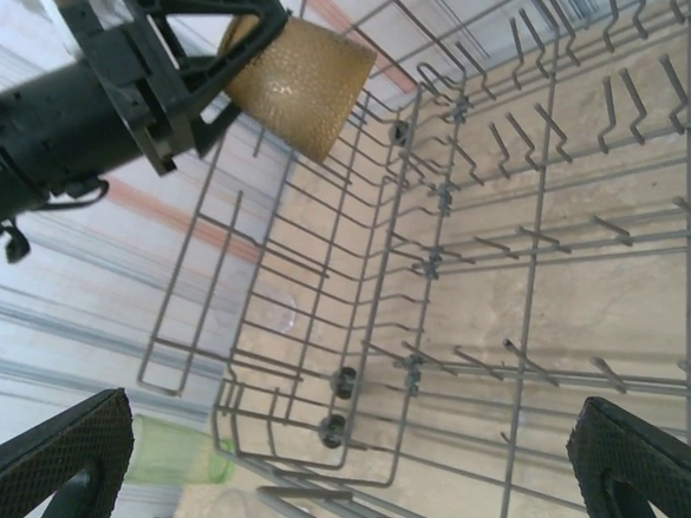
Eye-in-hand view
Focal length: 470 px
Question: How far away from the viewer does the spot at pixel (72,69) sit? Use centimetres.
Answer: Around 23.4 cm

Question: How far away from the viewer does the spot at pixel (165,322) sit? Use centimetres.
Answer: Around 78.4 cm

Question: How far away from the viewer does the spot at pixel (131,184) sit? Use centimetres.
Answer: Around 75.9 cm

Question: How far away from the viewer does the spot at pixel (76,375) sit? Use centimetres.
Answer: Around 70.2 cm

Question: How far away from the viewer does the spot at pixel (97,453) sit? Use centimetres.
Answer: Around 8.4 cm

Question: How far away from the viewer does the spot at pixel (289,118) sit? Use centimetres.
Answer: Around 26.1 cm

